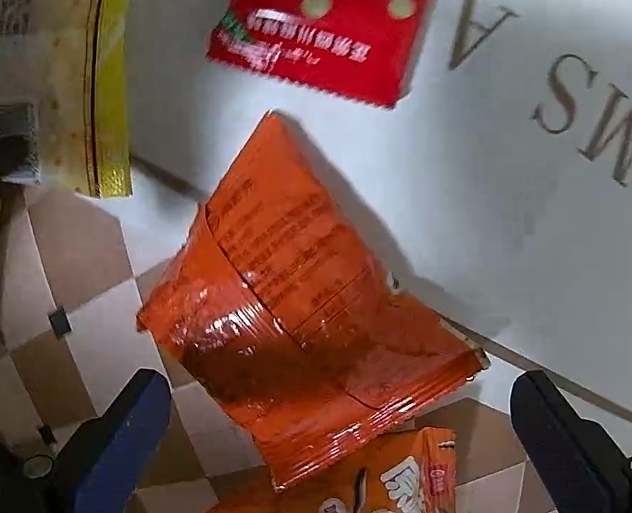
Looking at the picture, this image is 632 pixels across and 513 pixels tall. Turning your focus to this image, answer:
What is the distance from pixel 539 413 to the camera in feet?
0.283

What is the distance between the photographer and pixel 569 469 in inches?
2.64

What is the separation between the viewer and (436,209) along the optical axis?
148mm

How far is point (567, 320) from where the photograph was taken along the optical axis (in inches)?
6.01

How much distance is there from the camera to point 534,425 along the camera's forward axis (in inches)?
3.50

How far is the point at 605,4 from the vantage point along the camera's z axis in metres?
0.113

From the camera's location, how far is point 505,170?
0.459ft

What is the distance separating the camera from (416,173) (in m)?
0.145

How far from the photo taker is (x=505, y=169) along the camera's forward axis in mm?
140
